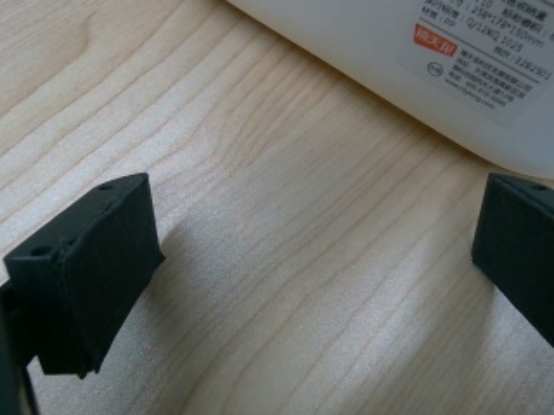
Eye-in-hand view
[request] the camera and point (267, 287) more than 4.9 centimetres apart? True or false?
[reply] true
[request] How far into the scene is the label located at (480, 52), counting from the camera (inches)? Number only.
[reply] 2.8
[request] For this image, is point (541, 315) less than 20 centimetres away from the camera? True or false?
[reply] true
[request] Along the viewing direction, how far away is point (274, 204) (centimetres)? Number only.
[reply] 10.4
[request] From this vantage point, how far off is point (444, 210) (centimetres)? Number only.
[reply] 10.3
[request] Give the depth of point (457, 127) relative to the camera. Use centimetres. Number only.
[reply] 9.3
